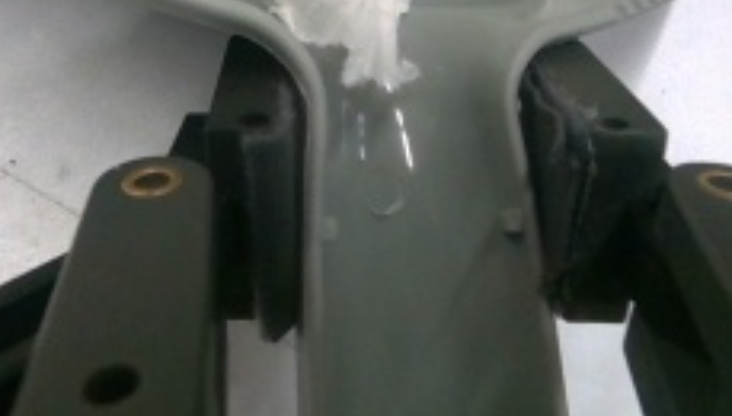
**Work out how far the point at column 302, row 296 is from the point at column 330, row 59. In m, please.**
0.031m.

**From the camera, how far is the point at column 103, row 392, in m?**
0.053m.

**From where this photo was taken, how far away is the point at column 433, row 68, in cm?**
9.4cm.

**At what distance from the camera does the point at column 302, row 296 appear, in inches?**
3.2in.

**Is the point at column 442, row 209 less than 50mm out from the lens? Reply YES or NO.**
NO.

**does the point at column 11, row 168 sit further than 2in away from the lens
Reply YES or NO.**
YES.

